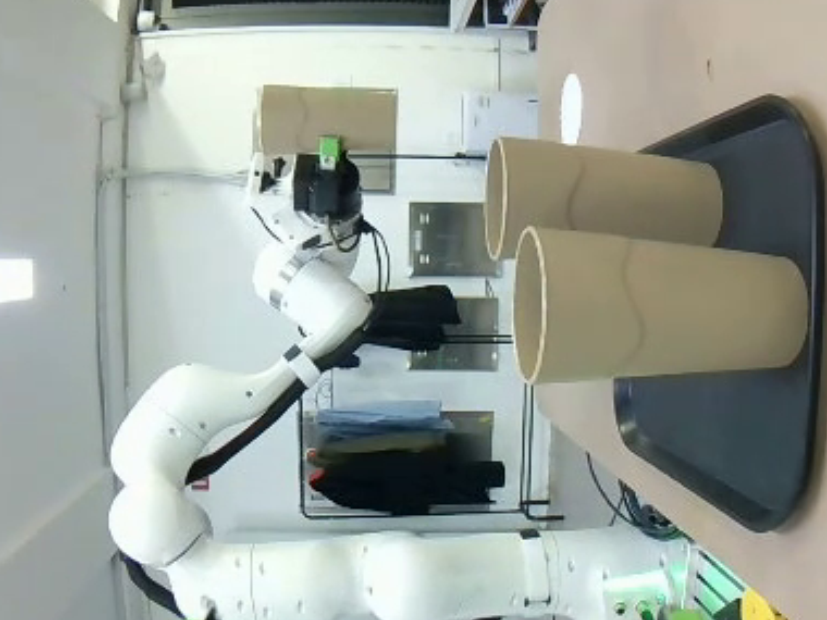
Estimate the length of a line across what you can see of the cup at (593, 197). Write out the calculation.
Real size ≈ 16.7 cm
Edges: (486, 197), (721, 197)
Size in the image = 721 - 486 = 235 px
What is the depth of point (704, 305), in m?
0.399
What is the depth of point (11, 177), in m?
2.843
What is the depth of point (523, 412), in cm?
422.9
